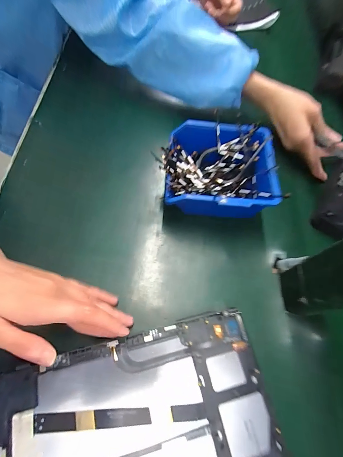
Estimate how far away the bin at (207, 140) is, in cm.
31.0
